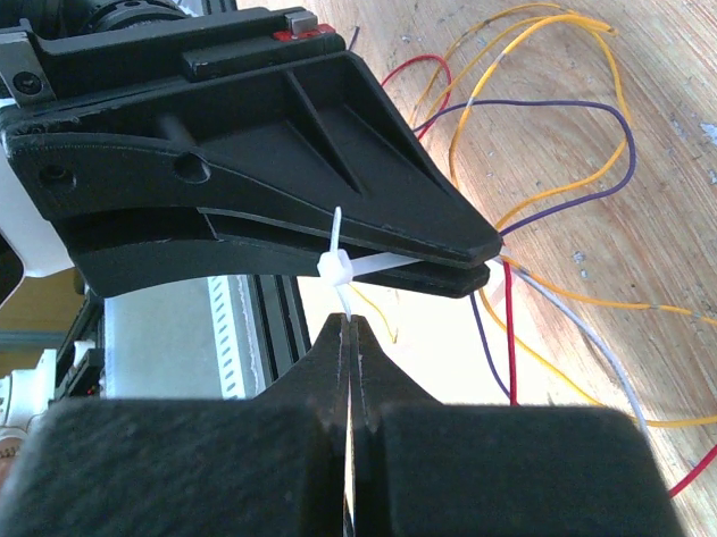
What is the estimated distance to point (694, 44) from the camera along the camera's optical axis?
16.3cm

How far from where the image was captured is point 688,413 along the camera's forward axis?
0.493ft

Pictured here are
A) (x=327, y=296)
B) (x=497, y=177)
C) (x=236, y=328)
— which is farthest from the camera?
(x=236, y=328)

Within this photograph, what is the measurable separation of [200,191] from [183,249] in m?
0.028

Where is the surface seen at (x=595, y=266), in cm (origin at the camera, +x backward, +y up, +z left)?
(-17.9, 0.1, -9.7)

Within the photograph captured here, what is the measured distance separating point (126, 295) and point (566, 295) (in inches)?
25.59

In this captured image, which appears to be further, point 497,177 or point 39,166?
point 497,177

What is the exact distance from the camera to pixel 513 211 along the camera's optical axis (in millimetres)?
210

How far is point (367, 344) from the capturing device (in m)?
0.112

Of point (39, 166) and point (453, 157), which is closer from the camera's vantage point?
point (39, 166)

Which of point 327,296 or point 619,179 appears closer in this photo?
point 619,179

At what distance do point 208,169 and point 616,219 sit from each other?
0.155m

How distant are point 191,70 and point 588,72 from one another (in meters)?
0.166

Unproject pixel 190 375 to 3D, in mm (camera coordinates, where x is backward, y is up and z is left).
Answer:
(-455, -109, 172)

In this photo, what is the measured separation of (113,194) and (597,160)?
179 millimetres

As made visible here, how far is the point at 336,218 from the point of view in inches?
4.49

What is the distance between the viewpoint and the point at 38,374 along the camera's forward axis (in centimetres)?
92.1

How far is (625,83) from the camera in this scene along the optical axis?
0.180 m

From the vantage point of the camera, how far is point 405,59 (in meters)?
0.283

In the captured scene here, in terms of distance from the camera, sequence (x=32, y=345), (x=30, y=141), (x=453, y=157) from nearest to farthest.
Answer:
(x=30, y=141) → (x=453, y=157) → (x=32, y=345)

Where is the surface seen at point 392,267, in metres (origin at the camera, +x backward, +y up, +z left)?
(-0.126, 0.000, -0.010)

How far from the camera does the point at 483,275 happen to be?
0.124m

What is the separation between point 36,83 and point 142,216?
4.1 cm
